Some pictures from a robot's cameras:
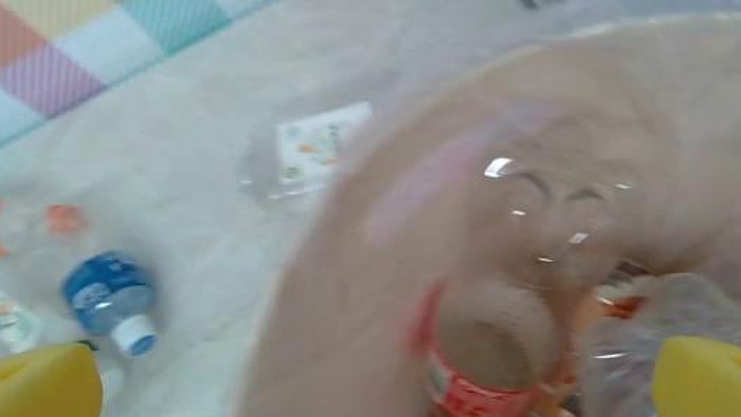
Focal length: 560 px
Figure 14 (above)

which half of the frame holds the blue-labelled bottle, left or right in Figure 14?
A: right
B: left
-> B: left
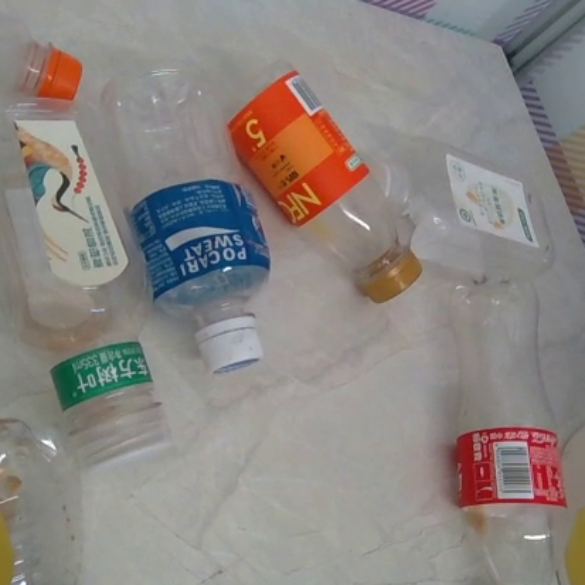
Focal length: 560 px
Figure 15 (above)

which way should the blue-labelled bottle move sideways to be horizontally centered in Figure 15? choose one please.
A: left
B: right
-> B: right
